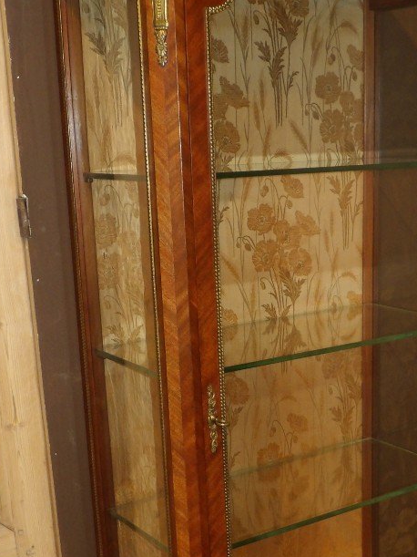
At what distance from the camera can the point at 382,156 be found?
6.00 feet

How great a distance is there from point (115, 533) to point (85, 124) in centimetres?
84

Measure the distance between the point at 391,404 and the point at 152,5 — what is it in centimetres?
99

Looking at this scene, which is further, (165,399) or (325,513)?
(325,513)

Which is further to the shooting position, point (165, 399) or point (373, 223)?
point (373, 223)

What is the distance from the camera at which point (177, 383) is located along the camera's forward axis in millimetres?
1474

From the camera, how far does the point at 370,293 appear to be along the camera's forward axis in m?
1.90

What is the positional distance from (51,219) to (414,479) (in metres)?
0.97

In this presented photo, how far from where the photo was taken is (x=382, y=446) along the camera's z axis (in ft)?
6.23

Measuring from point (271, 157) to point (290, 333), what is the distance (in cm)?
36

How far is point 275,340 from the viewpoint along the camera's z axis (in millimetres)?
1732

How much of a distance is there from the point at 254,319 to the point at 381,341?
1.07 ft

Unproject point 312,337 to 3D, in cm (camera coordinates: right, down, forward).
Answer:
(22, 13, 183)

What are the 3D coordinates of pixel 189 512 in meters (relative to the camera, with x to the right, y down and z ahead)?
(-0.03, 0.41, 1.50)

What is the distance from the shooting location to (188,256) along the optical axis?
144 centimetres

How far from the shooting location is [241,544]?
162 centimetres

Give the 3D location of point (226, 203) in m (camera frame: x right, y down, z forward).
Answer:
(0.03, -0.14, 1.62)

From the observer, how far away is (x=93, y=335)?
1.78 metres

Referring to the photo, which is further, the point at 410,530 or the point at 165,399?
the point at 410,530

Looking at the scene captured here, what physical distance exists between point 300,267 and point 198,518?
2.06ft

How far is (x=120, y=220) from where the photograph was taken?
5.41ft
